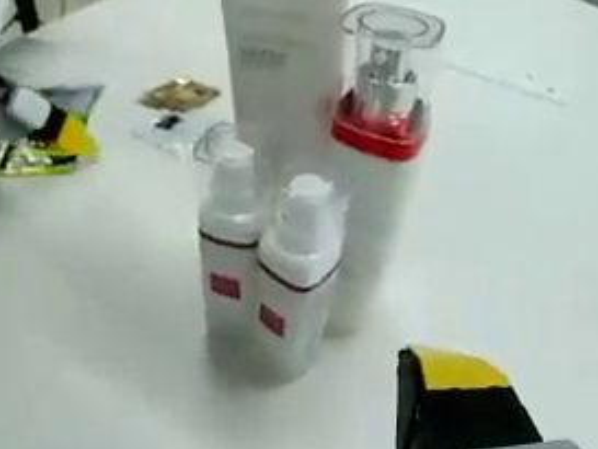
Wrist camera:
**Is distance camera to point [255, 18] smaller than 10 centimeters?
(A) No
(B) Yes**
(A) No

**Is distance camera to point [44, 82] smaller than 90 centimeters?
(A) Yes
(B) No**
(A) Yes

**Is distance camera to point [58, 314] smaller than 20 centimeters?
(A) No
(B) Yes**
(A) No

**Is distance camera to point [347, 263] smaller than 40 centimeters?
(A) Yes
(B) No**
(A) Yes

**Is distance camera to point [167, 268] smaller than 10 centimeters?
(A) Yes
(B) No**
(B) No

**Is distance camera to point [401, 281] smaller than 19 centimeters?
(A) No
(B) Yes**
(A) No

